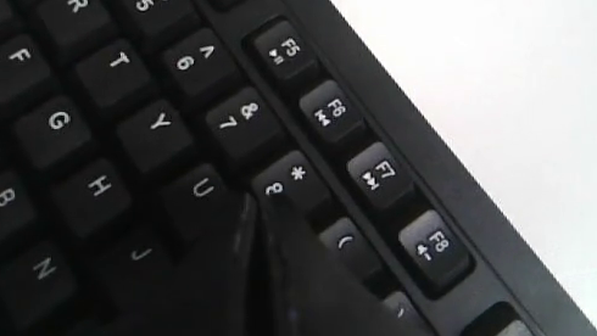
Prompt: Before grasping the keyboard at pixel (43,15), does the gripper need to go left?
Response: yes

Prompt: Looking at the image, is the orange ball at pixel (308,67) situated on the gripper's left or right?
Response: I can't tell, because I don't see any orange ball.

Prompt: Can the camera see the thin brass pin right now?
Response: no

